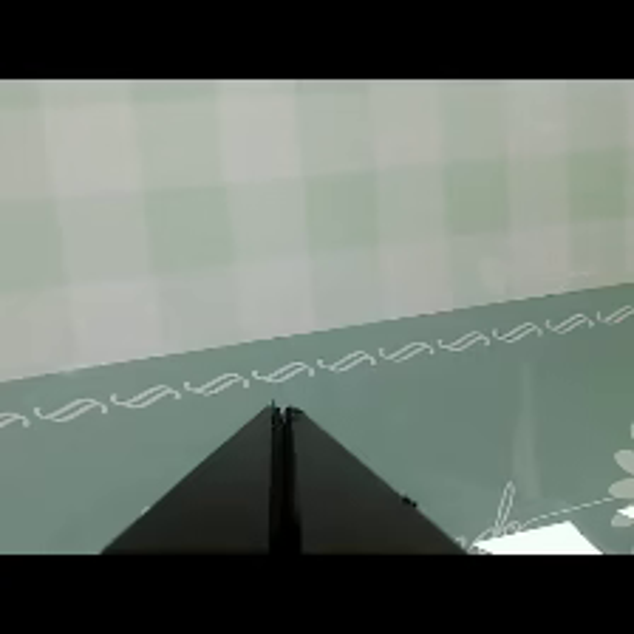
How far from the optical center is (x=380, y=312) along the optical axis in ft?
1.164

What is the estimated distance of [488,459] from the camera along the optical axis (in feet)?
1.270

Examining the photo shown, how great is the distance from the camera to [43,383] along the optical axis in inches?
12.14

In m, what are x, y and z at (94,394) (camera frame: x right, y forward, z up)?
(-0.093, 0.316, -0.031)

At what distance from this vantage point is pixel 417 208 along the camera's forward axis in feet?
1.157

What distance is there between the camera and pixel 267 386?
0.341 metres

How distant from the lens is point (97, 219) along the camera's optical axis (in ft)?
1.004

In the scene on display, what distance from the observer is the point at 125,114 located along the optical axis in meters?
0.304

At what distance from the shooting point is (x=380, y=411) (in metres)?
0.362

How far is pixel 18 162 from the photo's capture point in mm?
293

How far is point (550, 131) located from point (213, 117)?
18.6cm

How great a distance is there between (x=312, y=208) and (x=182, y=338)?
0.090 meters

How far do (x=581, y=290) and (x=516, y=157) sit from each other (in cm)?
8.8

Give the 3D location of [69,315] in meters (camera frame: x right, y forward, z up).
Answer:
(-0.102, 0.308, 0.006)

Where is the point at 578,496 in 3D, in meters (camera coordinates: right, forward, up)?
(0.171, 0.410, -0.102)

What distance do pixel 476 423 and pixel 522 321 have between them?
63 mm

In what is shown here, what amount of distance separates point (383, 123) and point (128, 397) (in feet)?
0.604

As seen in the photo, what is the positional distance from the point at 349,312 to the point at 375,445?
74 mm
